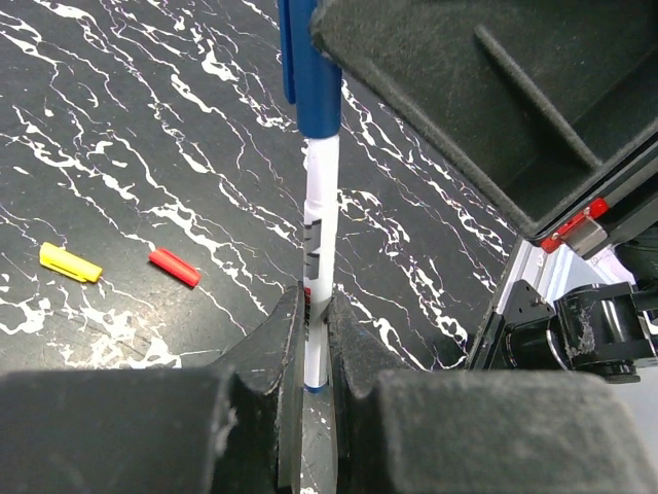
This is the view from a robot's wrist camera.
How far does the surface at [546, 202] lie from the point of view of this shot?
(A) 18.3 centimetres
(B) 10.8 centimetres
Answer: B
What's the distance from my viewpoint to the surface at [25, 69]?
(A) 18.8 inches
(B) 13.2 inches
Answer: B
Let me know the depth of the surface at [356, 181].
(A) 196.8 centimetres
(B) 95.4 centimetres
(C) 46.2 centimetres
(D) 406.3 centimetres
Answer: C
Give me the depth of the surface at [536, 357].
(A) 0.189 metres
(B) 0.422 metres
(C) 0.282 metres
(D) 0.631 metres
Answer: B
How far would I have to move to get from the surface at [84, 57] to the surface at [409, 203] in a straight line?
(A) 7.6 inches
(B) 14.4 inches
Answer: B
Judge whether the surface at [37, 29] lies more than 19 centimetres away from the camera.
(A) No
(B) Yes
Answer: B
